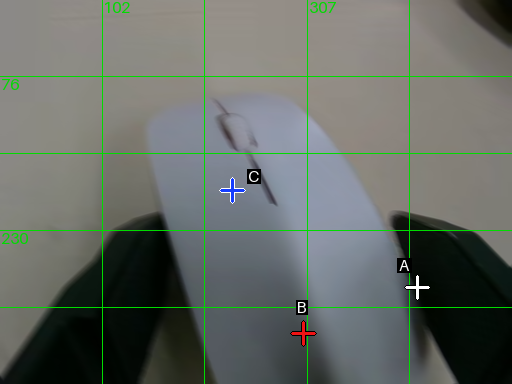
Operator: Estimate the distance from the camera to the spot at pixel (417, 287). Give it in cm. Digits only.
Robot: 9
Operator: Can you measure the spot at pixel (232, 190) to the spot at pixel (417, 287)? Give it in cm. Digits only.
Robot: 6
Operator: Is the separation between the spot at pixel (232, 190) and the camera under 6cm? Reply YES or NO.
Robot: NO
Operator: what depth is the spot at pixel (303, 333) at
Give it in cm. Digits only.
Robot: 7
